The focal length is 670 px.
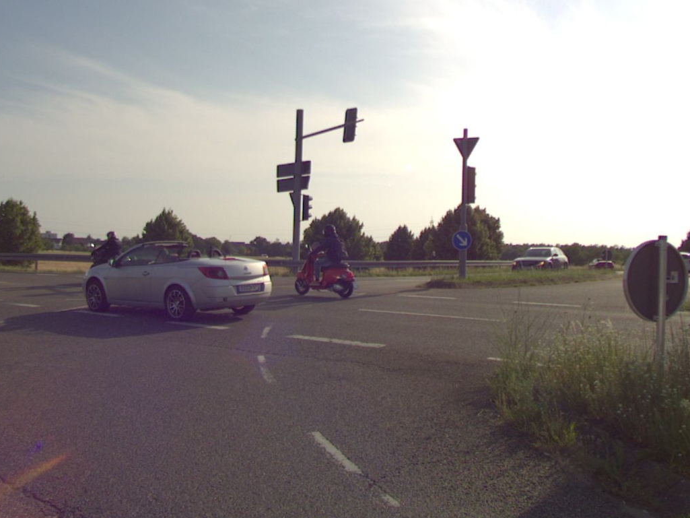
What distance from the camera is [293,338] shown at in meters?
9.76

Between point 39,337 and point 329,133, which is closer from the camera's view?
point 39,337

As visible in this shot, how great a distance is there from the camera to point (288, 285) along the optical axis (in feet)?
36.8

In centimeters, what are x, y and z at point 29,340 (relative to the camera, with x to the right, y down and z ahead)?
(-466, 117, 970)

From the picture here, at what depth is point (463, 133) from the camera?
68.5ft

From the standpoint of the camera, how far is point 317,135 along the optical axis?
29061 millimetres

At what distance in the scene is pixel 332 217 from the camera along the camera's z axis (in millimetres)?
56390

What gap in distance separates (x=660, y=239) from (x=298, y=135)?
25855 mm

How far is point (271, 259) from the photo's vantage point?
38.9 feet

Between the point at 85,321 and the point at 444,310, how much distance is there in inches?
272

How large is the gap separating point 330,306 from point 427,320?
9.77 feet

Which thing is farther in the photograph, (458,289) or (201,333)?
(458,289)

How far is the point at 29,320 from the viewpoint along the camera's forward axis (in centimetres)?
1208

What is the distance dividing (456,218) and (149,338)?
200ft

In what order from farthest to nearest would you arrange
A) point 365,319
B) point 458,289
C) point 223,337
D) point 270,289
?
point 458,289
point 365,319
point 270,289
point 223,337

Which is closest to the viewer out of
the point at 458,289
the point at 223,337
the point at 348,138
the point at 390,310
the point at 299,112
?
the point at 223,337

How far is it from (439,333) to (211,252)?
5.03 m

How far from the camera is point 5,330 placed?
425 inches

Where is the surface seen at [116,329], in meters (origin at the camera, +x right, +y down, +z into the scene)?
(-3.77, 1.13, 10.90)

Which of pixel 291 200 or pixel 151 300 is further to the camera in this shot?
pixel 291 200

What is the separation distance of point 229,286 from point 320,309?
3393 millimetres

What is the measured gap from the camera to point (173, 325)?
1135 centimetres

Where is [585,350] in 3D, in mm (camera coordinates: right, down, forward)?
(2396, 888, 6926)
